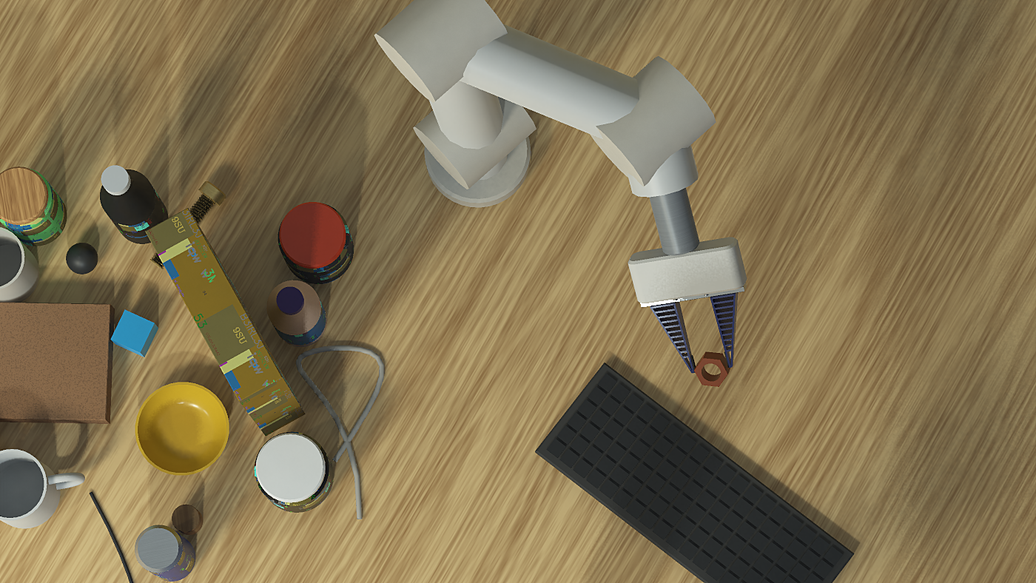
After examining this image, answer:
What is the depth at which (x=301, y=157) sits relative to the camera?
3.679 metres

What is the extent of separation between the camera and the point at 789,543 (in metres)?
3.583

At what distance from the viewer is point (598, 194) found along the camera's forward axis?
3667mm

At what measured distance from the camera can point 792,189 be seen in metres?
3.665

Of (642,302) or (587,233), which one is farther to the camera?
(587,233)

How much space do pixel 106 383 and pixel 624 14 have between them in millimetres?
740

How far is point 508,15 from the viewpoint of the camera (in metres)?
3.704

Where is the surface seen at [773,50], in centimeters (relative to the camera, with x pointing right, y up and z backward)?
(29.9, 28.2, -369.3)

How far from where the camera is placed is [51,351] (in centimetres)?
360.8

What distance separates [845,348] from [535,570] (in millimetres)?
438

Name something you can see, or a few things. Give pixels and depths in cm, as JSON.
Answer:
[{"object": "nut", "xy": [710, 378], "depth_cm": 338.8}, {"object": "can", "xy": [165, 553], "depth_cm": 347.0}]

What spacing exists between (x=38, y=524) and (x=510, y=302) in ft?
1.959

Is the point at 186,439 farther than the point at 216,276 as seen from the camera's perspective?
Yes

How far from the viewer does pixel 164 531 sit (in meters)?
3.474

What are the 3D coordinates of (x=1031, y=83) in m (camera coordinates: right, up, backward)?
(0.599, 0.242, -3.682)

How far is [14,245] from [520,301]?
0.590 meters

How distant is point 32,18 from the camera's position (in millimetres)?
3711
